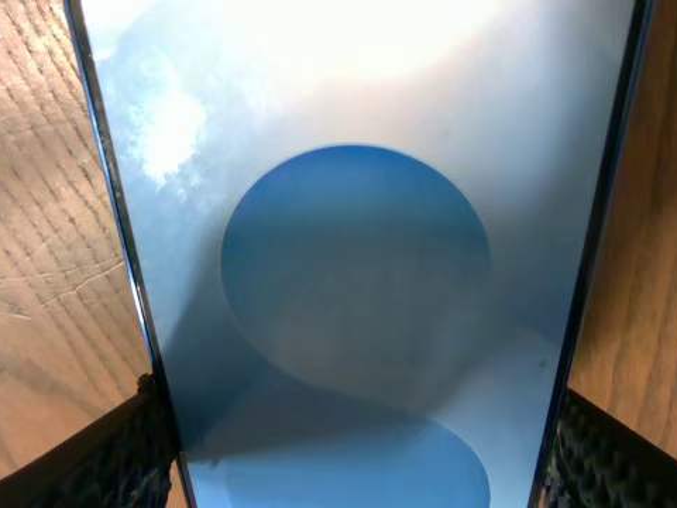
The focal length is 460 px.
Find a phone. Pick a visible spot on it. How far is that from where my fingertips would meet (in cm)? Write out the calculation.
Where the fingertips would meet: at (357, 416), depth ≈ 9.5 cm
Phone: at (360, 146), depth ≈ 7.2 cm
Ahead = object depth - fingertip depth = 7.2 - 9.5 = -2.3 cm
Right of the fingertips ≈ 0.1 cm
Down from the fingertips ≈ -5.1 cm
Total distance = sqrt(ahead^2 + right^2 + down^2) = sqrt((-2.3)^2 + 0.1^2 + (-5.1)^2) = 5.6 cm
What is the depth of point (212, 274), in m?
0.08
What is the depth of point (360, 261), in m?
0.08
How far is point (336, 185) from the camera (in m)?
0.07
